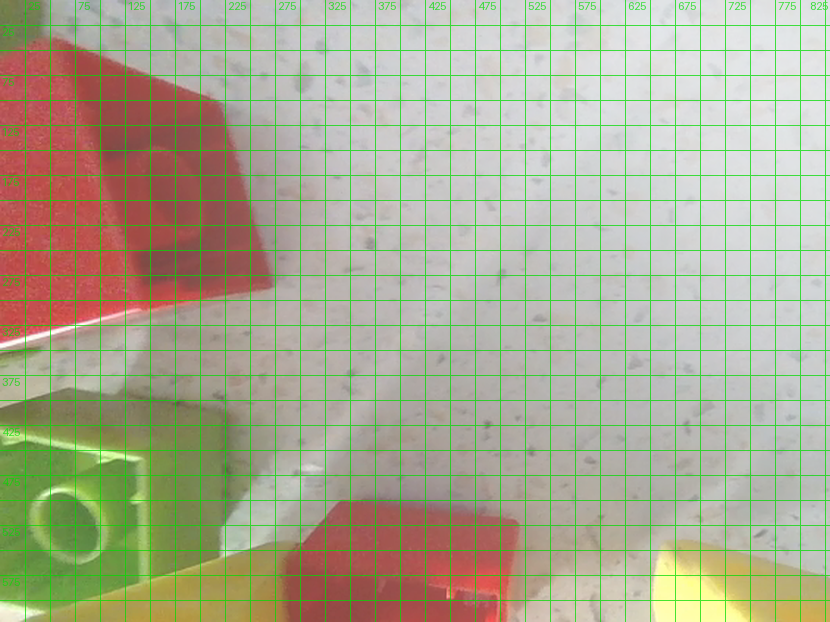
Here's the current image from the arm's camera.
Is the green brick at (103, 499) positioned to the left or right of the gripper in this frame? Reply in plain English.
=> The answer is left.
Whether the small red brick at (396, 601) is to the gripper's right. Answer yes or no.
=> No
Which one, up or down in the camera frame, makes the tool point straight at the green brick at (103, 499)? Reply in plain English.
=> Up.
